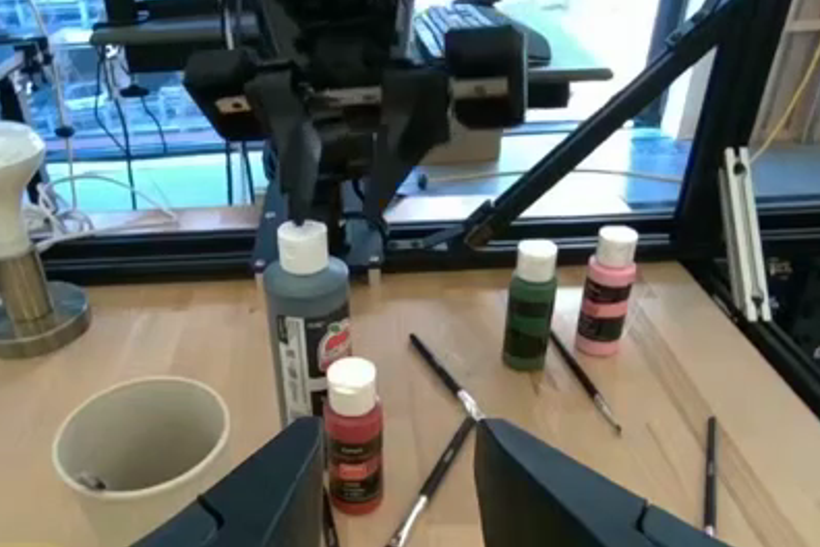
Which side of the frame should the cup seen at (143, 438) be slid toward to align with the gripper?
right

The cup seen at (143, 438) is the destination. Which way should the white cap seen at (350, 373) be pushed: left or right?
left

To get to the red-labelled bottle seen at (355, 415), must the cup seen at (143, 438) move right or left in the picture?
right

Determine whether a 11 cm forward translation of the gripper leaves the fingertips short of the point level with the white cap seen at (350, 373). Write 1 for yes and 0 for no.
1

